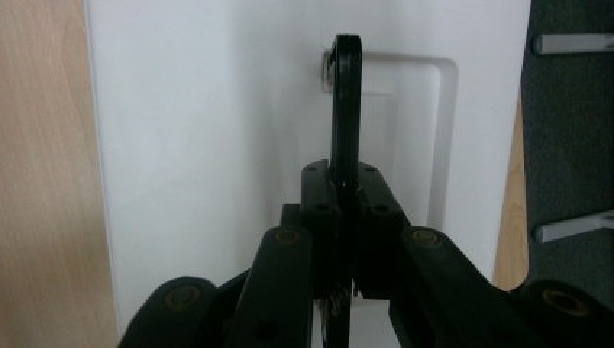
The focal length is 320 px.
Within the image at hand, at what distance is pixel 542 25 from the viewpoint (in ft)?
3.798

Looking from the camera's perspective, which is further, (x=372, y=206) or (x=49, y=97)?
(x=49, y=97)

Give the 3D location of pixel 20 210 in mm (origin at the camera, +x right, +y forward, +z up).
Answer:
(-230, 252, -30)

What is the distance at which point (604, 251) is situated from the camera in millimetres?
1387

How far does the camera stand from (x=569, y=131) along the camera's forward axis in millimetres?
1261

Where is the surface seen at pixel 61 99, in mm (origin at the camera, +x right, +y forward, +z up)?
(-198, 252, 60)

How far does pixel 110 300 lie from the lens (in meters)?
0.278

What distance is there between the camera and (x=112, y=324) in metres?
0.281

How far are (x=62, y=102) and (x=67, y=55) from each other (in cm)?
3.7

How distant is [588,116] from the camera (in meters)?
1.282

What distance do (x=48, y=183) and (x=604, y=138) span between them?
1828 millimetres

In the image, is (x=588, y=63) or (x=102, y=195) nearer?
(x=102, y=195)

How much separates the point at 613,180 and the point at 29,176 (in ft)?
6.305

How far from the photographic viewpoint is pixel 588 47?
47.33 inches

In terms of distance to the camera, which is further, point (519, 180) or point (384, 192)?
point (519, 180)

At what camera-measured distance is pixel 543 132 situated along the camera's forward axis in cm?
121.9

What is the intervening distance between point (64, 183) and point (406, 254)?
0.956ft
